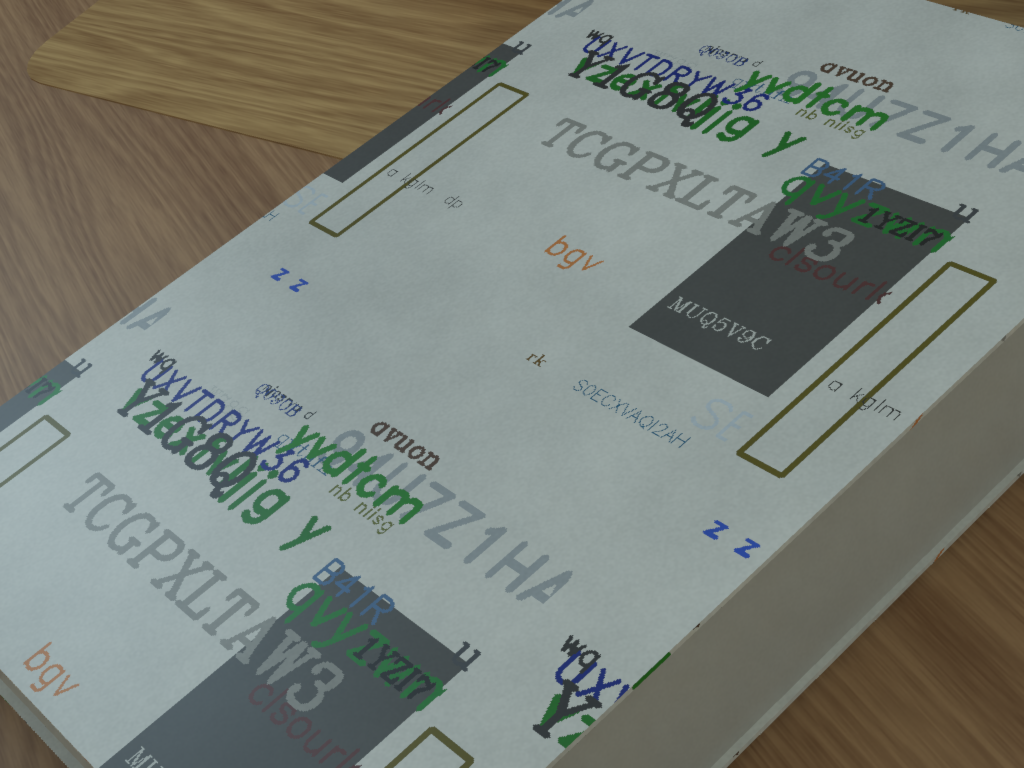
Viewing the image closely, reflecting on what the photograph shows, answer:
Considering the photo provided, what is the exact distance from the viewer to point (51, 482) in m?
0.338

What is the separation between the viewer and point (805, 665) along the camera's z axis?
0.300 m

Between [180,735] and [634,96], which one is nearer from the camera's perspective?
[180,735]

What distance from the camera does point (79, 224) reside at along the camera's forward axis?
1.543 ft

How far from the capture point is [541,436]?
1.021 ft

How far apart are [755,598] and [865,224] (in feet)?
0.275

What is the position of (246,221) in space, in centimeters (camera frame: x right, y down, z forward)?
(-6.7, -4.1, 45.0)

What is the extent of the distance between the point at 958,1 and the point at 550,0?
0.112 metres

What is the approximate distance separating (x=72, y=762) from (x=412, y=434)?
88 mm

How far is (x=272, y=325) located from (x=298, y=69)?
162 mm

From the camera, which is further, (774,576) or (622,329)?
(622,329)

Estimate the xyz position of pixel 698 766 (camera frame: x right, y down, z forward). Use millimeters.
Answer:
(30, 62, 289)

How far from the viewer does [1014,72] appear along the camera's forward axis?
1.154ft

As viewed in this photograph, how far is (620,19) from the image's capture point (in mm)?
406

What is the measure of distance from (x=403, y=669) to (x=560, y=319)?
8.2cm

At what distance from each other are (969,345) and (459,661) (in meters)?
0.101

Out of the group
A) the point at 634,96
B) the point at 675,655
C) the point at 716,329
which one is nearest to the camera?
the point at 675,655

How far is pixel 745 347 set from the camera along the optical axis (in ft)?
1.030

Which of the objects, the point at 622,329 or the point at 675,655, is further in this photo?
the point at 622,329

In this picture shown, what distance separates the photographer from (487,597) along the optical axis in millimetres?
287

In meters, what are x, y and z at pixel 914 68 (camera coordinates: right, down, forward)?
(0.081, -0.064, 0.362)

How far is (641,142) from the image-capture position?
36.8 centimetres

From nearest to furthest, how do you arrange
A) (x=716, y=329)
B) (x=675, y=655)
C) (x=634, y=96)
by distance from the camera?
(x=675, y=655)
(x=716, y=329)
(x=634, y=96)
